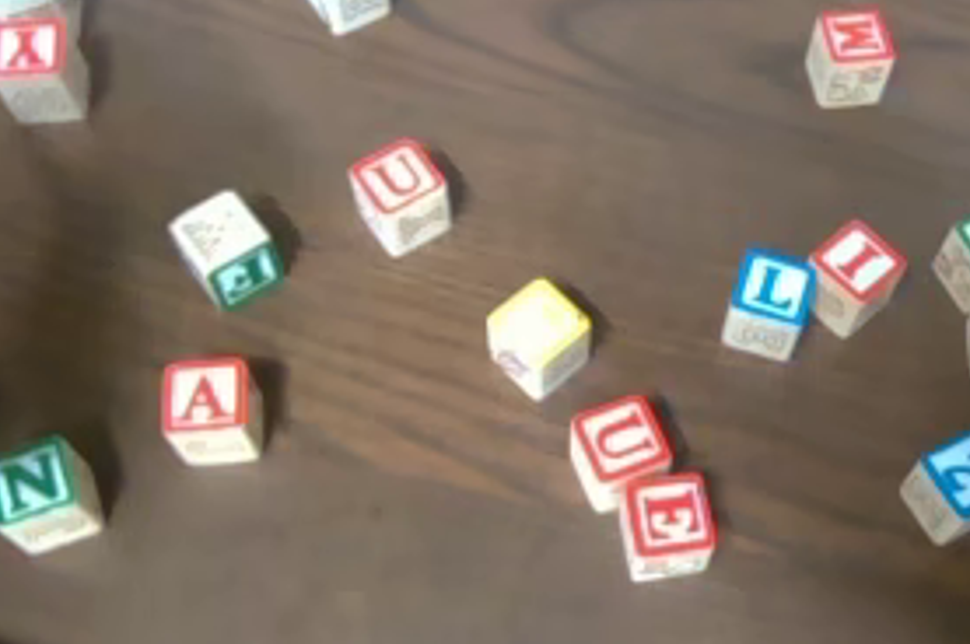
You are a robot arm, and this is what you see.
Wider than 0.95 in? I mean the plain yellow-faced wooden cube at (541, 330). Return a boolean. true
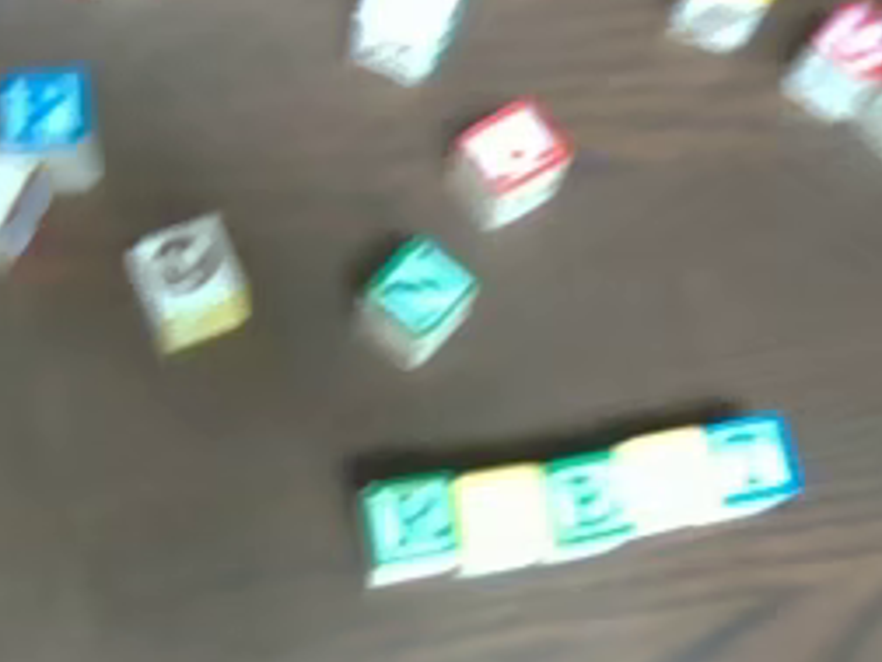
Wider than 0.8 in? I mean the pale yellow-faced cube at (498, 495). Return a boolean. true
